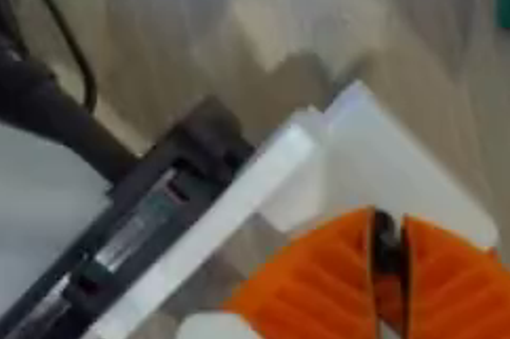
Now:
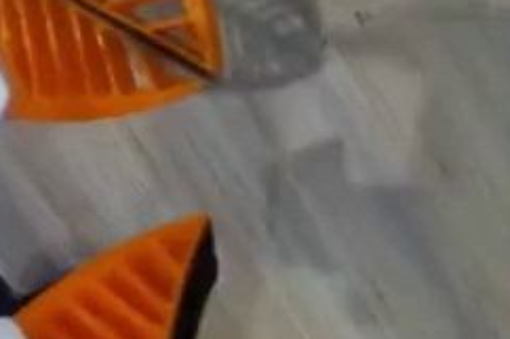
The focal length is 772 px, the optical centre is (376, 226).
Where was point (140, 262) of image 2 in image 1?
on the gripper
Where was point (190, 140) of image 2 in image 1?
out of view
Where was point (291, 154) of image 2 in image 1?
out of view
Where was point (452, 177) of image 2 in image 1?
out of view
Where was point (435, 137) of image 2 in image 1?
out of view
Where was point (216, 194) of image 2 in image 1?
out of view
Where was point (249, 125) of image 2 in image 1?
out of view
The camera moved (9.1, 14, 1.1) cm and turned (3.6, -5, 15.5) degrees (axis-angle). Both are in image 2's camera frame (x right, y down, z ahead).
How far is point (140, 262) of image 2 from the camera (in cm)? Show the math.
Match in image 1: it moves with the camera, so can't triangulate
Estimated depth ≈ 15.9 cm
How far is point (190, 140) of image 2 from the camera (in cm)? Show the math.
Match in image 1: out of view, so can't triangulate
Estimated depth ≈ 39.7 cm
